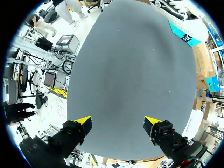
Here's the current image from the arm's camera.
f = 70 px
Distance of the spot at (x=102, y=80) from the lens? around 0.261 m
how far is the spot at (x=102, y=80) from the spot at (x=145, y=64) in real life around 0.178 m
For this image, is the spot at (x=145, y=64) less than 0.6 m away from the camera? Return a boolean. true
